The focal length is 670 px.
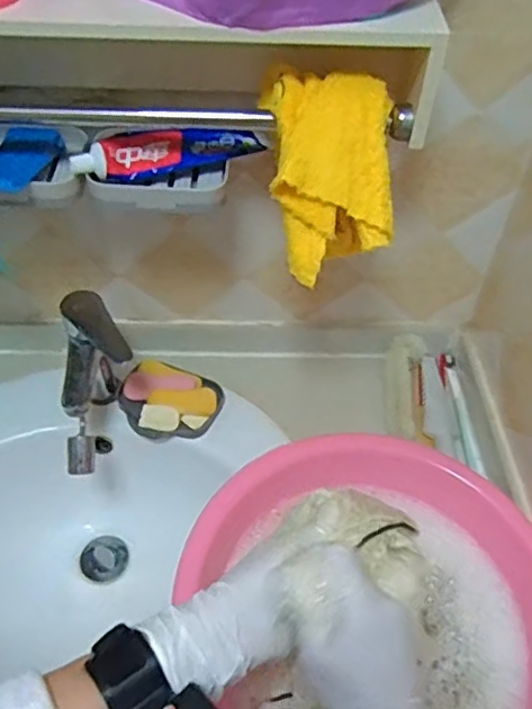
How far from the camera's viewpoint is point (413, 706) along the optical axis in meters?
0.378

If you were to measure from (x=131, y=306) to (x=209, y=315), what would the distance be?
0.100 meters

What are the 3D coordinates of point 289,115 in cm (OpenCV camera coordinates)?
(1.9, -19.1, 53.1)

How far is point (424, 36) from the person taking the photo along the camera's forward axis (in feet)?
1.632

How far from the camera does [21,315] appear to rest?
856 mm

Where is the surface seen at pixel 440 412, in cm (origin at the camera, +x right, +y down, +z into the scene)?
(21.3, 7.1, 81.8)

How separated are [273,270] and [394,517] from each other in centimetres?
39.0

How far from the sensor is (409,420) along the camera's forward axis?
31.04 inches

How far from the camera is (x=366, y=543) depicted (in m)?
0.468

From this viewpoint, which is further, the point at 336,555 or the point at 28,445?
the point at 28,445

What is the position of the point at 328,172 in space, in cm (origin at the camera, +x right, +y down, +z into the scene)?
(5.0, -14.3, 52.5)

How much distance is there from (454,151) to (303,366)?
1.112ft

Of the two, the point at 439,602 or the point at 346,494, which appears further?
the point at 439,602

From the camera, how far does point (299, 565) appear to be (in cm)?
41.7

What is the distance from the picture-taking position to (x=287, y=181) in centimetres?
51.5

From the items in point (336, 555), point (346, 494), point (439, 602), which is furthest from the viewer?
point (439, 602)

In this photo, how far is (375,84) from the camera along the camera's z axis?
535mm

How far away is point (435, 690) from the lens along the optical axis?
0.589m

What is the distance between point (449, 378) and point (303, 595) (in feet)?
1.689

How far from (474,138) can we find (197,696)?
0.551m

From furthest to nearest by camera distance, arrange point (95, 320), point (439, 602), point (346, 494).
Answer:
point (95, 320)
point (439, 602)
point (346, 494)

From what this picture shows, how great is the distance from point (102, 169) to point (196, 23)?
0.525 ft

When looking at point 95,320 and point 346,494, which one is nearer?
point 346,494
